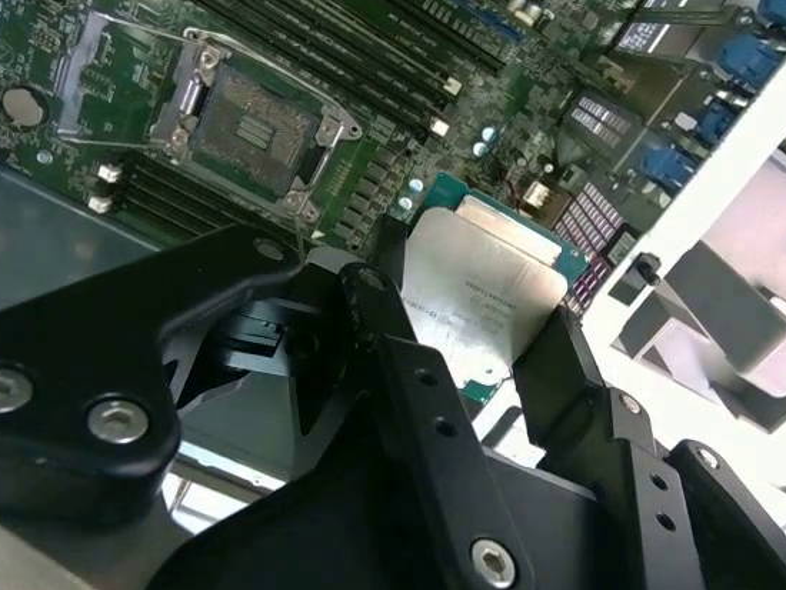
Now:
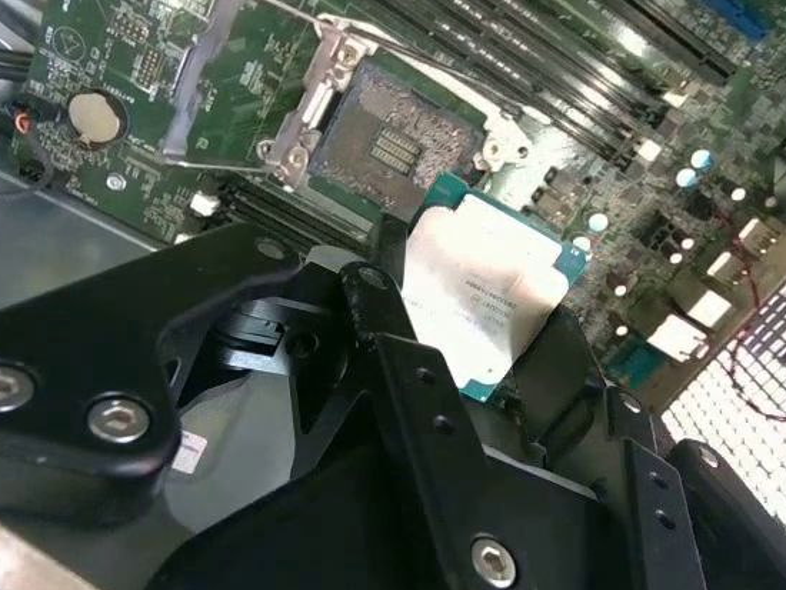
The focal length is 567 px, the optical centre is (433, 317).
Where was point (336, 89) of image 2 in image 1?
[204, 84]
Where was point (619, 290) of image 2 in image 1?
hidden
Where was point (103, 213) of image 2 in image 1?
[36, 182]
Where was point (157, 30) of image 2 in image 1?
[66, 41]
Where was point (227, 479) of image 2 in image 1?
hidden
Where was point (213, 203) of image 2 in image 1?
[116, 172]
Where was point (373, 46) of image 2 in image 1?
[228, 51]
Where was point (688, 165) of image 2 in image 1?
[480, 139]
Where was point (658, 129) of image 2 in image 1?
[447, 111]
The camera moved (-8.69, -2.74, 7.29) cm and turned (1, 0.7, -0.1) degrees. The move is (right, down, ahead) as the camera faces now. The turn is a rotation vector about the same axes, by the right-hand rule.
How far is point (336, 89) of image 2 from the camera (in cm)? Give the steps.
In image 1: (204, 84)
Lens distortion: small
Without the rotation = (204, 84) rotated by (-1, -0.7, 0.1) degrees = (198, 94)
Parallax in x = 198 - 336 = -138 px
Pixels from centre = 198 - 433 = -235 px
Depth = (focal length * move right - pixels from centre * move ahead) / parallax = (567 * (-8.69) - (-235) * 7.29) / (-138) = (-4927.23 - (-1713.15)) / (-138) = -3214.08 / (-138) = 23.3 cm
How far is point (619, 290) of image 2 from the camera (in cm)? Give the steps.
In image 1: hidden, so can't triangulate
Depth ~ 27.3 cm
